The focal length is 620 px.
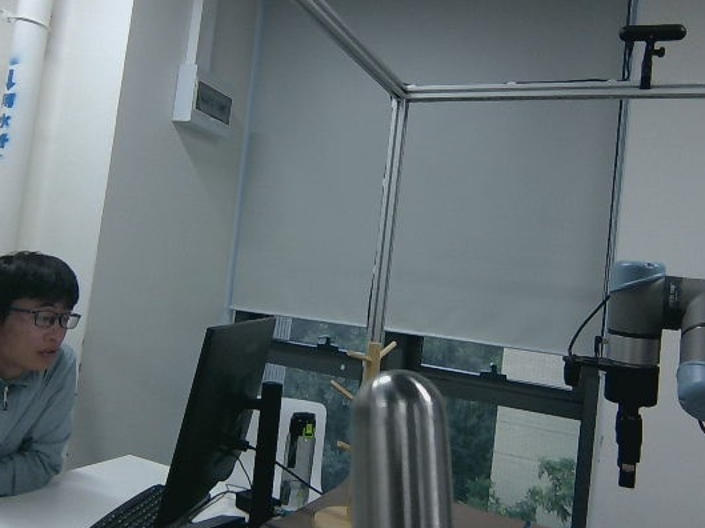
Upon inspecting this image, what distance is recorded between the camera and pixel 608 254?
2.481 m

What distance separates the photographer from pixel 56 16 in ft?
8.321

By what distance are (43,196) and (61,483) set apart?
53.93 inches

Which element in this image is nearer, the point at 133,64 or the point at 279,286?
the point at 133,64

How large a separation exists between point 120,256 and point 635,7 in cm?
229.4

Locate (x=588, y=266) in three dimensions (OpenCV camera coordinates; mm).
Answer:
(965, 8, 2523)

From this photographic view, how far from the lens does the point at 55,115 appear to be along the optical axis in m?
2.492

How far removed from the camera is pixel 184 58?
2.705 metres

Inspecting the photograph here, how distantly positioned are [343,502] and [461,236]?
1654 millimetres

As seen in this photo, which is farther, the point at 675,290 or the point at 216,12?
the point at 216,12

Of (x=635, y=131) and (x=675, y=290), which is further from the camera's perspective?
(x=635, y=131)

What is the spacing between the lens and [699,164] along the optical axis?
2.315m

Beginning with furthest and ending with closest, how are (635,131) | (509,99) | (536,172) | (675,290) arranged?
(536,172) > (635,131) > (509,99) > (675,290)

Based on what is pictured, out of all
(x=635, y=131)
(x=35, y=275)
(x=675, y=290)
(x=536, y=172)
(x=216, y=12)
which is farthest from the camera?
(x=216, y=12)

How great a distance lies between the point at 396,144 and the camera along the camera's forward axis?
1499mm

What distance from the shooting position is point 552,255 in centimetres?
258.0

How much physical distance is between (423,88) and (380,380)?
4.669ft

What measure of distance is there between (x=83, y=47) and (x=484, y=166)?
5.660 ft

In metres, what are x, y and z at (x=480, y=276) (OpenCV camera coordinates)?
(0.557, 0.055, 2.690)

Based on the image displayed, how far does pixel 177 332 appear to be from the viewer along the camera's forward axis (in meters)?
2.813

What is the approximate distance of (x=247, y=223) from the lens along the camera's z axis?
3169mm

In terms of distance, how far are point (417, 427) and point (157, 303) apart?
105.20 inches

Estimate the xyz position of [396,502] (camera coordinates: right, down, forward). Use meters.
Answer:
(0.010, 0.053, 0.140)
